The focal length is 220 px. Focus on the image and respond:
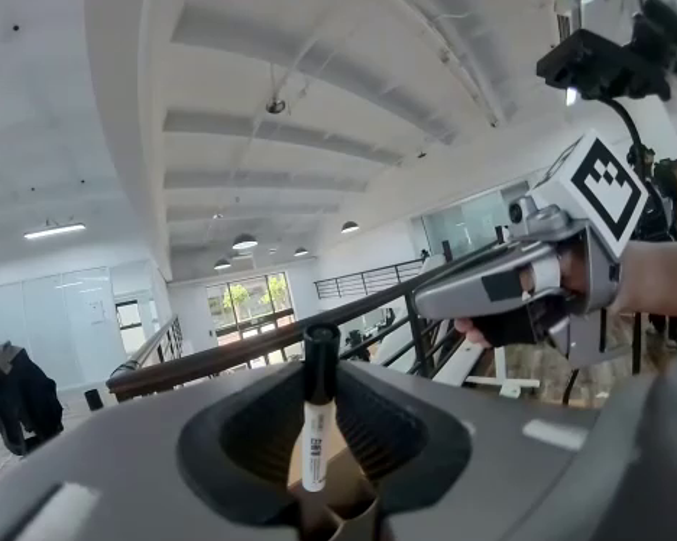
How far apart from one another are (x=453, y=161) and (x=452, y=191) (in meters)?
0.714

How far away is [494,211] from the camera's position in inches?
207.66

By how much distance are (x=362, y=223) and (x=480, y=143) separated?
365.3 cm

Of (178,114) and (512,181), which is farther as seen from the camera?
(512,181)

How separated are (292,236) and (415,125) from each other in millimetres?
4398

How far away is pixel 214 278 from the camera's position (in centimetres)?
551.9

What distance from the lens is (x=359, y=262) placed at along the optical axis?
20.351 feet

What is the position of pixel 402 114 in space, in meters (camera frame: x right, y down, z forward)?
(1.097, -2.526, 3.046)

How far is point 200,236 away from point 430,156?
639.7 centimetres

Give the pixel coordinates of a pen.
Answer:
[313,428]

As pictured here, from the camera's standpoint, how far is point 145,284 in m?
3.796

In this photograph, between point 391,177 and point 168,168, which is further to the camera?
point 391,177

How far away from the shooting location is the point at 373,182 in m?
5.797

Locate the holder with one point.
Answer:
(349, 535)

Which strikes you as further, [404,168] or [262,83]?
[404,168]

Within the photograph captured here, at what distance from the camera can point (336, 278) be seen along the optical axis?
6338 mm

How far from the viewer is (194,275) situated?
5.412 m

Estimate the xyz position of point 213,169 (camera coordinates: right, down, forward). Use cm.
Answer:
(-237.6, -192.6, 353.3)

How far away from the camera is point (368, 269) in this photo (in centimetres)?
612.1
